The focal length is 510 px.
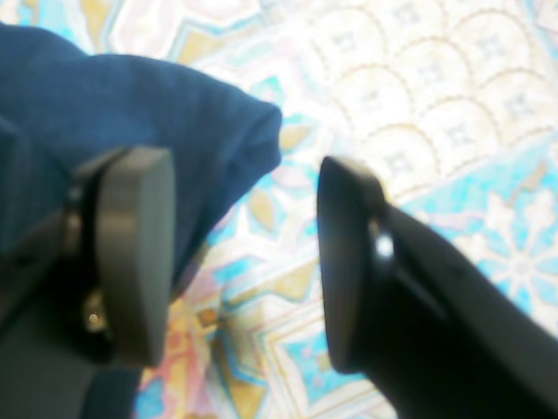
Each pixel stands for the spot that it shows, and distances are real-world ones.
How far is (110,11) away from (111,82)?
4.3cm

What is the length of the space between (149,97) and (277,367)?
0.12 meters

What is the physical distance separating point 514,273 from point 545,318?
22mm

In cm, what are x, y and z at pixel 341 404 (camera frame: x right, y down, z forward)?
(2.5, 8.1, 21.2)

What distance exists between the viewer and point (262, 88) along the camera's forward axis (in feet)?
0.74

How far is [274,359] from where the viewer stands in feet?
0.70

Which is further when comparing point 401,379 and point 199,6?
point 199,6

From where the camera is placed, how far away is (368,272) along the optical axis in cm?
8.5

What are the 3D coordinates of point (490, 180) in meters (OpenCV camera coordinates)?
(0.089, -0.012, 0.226)

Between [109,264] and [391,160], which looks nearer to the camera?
[109,264]

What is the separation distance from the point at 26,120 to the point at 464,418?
0.630 feet

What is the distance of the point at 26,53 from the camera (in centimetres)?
20.7

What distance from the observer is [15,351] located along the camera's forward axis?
6.7cm

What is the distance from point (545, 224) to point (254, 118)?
13.1 centimetres

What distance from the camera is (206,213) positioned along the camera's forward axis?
8.01 inches

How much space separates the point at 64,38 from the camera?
0.21 metres

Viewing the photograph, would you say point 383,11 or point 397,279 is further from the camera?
point 383,11

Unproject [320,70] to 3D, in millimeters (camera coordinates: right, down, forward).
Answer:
(18, -61, 228)

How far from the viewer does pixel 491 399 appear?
0.210ft

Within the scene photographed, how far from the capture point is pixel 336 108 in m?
0.23
